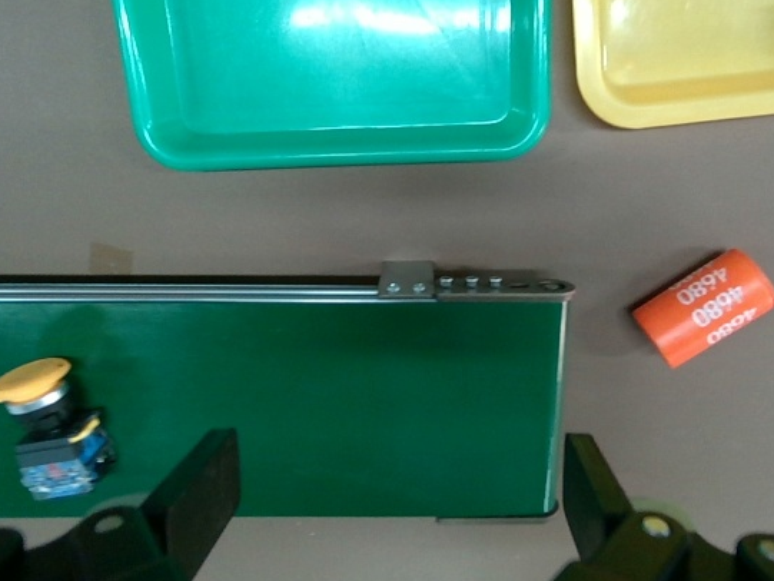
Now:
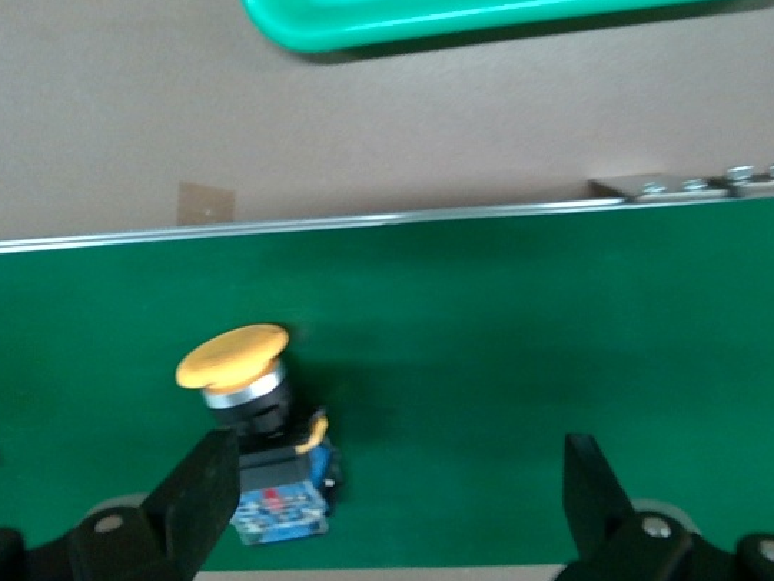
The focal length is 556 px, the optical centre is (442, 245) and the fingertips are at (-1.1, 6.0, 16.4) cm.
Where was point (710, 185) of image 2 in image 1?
[431, 287]
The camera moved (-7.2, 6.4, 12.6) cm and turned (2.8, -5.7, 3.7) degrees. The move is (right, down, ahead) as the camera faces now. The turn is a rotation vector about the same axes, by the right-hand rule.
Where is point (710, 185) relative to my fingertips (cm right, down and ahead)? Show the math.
In image 1: (431, 287)
Lens distortion: small
Without the rotation = (431, 287) rotated by (-2.8, 5.7, -3.7) degrees = (490, 313)
Parallax in x = 490 - 710 = -220 px
Pixels from centre = 490 - 442 = 48 px
Depth = (focal length * move right - pixels from centre * move ahead) / parallax = (556 * (-7.2) - 48 * 12.6) / (-220) = (-4003.2 - 604.8) / (-220) = -4608 / (-220) = 20.9 cm
Right of the camera = (x - centre x) * depth / focal length = (710 - 442) * 20.9 / 556 = 10.1 cm
Down from the camera = (y - centre y) * depth / focal length = (185 - 245) * 20.9 / 556 = -2.3 cm
Offset = (right, down, depth) - fingertips = (10.1, -2.3, 20.9) - (-1.1, 6.0, 16.4) = (11.2, -8.3, 4.5) cm
Between the fingers? no
